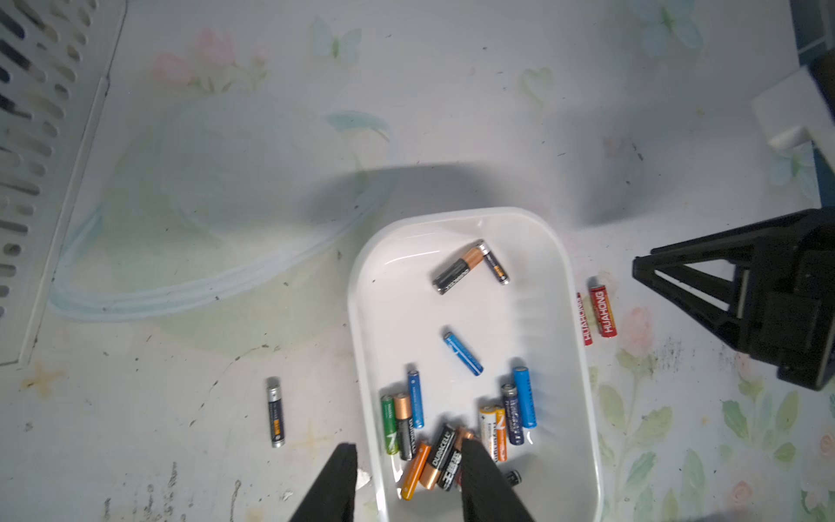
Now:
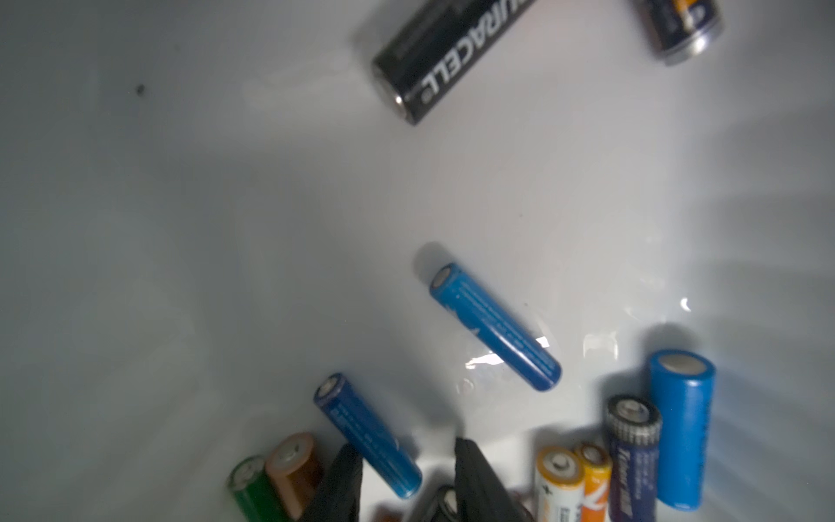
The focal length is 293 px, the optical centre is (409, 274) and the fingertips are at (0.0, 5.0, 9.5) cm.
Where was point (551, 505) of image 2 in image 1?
[484, 423]
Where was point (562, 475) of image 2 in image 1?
[488, 411]
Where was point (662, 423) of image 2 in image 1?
[517, 388]
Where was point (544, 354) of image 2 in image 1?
[477, 362]
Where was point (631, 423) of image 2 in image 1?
[508, 389]
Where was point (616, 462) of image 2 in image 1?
[506, 407]
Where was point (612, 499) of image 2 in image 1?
[506, 424]
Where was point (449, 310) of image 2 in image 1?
[448, 346]
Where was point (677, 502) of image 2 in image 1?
[527, 422]
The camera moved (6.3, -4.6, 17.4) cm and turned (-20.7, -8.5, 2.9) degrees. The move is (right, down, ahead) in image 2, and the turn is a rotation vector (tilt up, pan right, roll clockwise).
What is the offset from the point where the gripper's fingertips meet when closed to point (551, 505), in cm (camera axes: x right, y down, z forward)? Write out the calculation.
Match in image 1: (484, 423)
Lens distortion: small
Without the rotation = (484, 423) rotated by (20.7, 8.5, -2.9) degrees = (527, 305)
Disparity in y = 305 − 505 = -200 px
Pixels from centre = 305 − 274 = 31 px
Depth = (focal length × move down − pixels from centre × move ahead) ÷ disparity = (293 × (-4.6) − 31 × 17.4) ÷ (-200) = (-1347.8 − 539.4) ÷ (-200) = -1887.2 ÷ (-200) = 9.4 cm
Right of the camera ≈ 4.6 cm
Down from the camera ≈ 7.0 cm
From the fingertips = (right, down, depth) − fingertips = (4.6, 7.0, 9.4) − (0.0, 5.0, 9.5) = (4.6, 2.0, -0.1) cm
If I closed now, would that point be between the fingertips? maybe
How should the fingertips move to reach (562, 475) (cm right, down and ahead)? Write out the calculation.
Match in image 1: (488, 411)
Lens distortion: small
Without the rotation = (488, 411) rotated by (20.7, 8.5, -2.9) degrees = (531, 295)
Disparity in y = 295 − 475 = -180 px
Pixels from centre = 295 − 274 = 21 px
Depth = (focal length × move down − pixels from centre × move ahead) ÷ disparity = (293 × (-4.6) − 21 × 17.4) ÷ (-180) = (-1347.8 − 365.4) ÷ (-180) = -1713.2 ÷ (-180) = 9.5 cm
Right of the camera ≈ 5.0 cm
Down from the camera ≈ 6.1 cm
From the fingertips = (right, down, depth) − fingertips = (5.0, 6.1, 9.5) − (0.0, 5.0, 9.5) = (5.0, 1.1, 0.0) cm
If I closed now, would that point be between the fingertips? no
